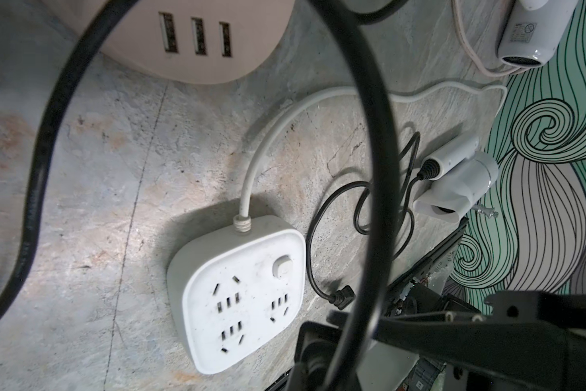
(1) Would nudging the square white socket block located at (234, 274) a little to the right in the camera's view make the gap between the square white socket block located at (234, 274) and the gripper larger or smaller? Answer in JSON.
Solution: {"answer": "smaller"}
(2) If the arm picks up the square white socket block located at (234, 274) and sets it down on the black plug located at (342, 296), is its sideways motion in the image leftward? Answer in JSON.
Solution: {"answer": "no"}
